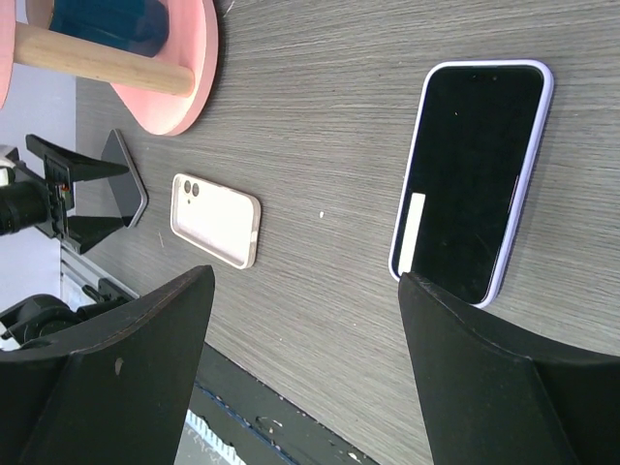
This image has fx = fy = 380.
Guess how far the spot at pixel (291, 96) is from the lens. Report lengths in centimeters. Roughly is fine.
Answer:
34 cm
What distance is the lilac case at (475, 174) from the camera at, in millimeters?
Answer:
232 mm
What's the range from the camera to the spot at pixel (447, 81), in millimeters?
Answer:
239 mm
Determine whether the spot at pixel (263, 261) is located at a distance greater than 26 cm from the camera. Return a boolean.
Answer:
true
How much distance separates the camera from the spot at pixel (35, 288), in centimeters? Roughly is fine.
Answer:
76 cm
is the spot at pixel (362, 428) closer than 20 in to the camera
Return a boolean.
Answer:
true
